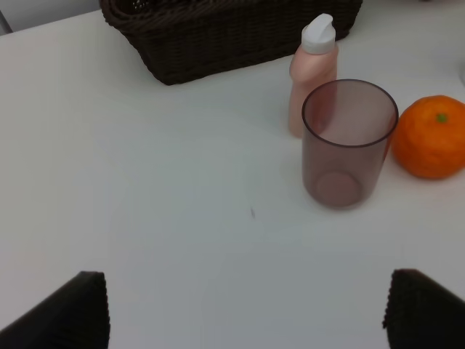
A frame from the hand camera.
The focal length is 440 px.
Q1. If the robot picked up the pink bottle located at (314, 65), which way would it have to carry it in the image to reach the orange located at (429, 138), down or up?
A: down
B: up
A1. A

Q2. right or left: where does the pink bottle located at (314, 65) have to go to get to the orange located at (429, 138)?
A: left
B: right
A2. B

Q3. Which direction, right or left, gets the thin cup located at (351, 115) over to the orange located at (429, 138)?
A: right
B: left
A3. A

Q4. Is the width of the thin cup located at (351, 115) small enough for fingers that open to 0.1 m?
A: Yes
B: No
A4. A

